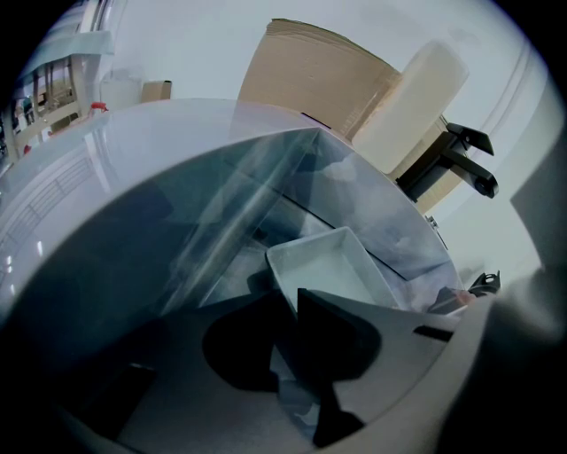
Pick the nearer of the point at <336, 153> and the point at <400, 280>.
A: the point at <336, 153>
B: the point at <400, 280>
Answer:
A
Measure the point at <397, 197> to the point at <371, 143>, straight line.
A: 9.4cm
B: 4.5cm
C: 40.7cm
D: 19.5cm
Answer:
A
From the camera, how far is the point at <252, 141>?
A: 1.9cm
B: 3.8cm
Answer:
B
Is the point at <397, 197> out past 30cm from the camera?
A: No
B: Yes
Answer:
A
